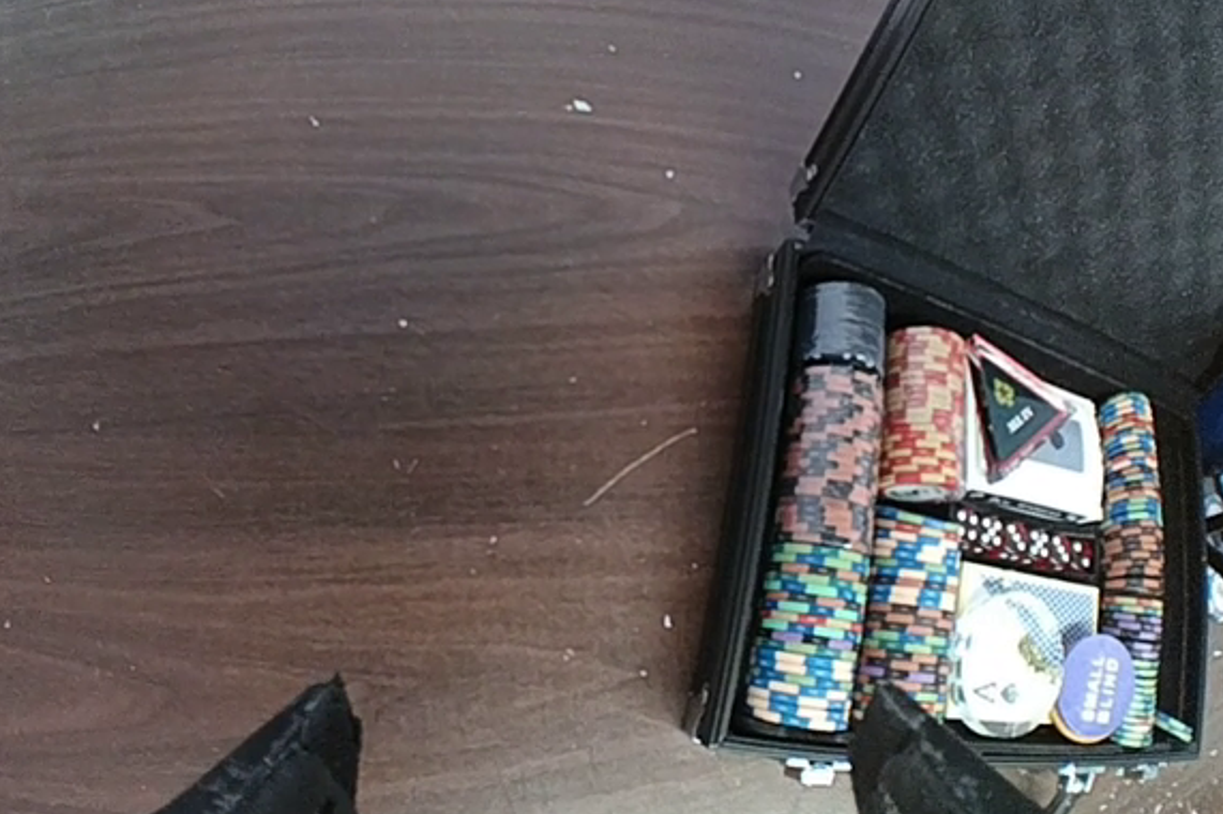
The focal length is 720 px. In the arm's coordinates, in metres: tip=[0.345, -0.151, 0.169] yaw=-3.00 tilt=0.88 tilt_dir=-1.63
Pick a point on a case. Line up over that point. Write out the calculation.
Case: at (740, 551)
Where the gripper would land: (499, 688)
Error right in the image ≈ 0.080 m
Error up in the image ≈ 0.049 m
Image right, in the arm's axes = (cos(yaw), sin(yaw)) = (cos(-3.00), sin(-3.00)) = (-0.990, -0.141)
Image up, in the arm's axes = (-sin(yaw), cos(yaw)) = (0.141, -0.990)
Move = error right × image right + error up × image up = 0.080 × (-0.990, -0.141) + 0.049 × (0.141, -0.990) = (-0.072, -0.060) m
Target = tip + move = (0.345, -0.151) + (-0.072, -0.060) = (0.273, -0.211) m
Length of the move = √((-0.072)² + (-0.060)²) = 0.094 m
Lined up before moving (within 0.02 m)? 0.094 ≥ 0.02, so no
